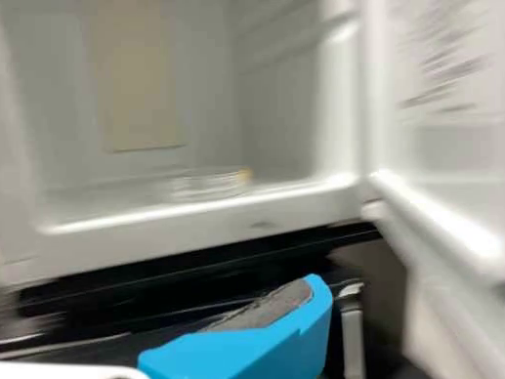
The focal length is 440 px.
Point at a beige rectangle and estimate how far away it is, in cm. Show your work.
Position in the image: (124, 29)
Edge pixels: (95, 78), (168, 66)
Size in the image = √((168 - 95)² + (78 - 66)²) = 74 px
Real size ≈ 9.2 cm
Depth = focal length · real size / size in the image = 440 · 9.2 / 74 = 54.7 cm
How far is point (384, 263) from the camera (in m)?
0.423
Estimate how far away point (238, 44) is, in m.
0.577
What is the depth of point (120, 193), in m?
0.468
